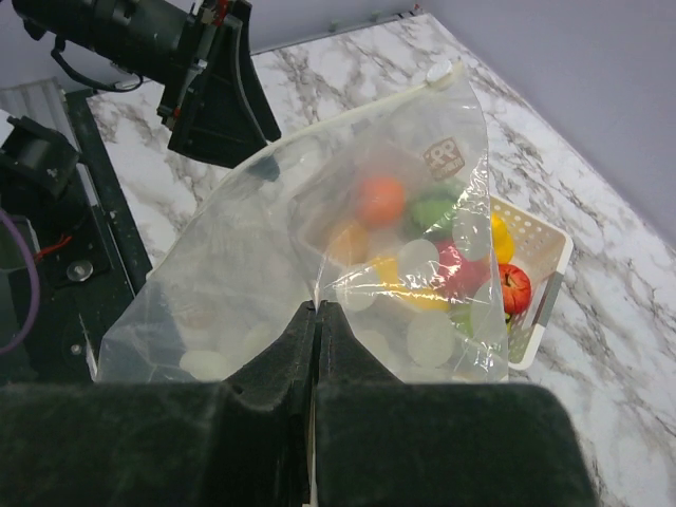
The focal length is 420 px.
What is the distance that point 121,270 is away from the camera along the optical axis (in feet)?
1.74

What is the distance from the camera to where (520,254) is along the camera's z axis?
586 mm

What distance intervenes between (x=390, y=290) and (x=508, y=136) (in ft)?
2.13

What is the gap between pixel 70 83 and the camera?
0.69m

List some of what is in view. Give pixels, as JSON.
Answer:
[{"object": "zip-top bag", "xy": [263, 264]}, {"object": "zipper", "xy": [373, 106]}]

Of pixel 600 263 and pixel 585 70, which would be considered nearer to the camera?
pixel 600 263

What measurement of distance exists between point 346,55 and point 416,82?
0.14 m

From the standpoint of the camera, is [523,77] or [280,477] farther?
[523,77]

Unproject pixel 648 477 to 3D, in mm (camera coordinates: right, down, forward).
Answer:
(353, 255, 471)

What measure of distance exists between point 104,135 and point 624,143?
2.702ft

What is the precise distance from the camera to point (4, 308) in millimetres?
487

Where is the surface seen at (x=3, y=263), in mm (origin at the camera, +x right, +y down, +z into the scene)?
(-425, 9, 515)

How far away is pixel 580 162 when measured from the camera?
716 millimetres

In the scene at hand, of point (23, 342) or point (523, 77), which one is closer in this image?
point (23, 342)

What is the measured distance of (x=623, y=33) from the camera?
59.9 centimetres

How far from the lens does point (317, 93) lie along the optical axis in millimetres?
728

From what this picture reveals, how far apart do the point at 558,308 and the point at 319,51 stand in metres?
0.62

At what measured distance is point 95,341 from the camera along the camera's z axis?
1.579 ft
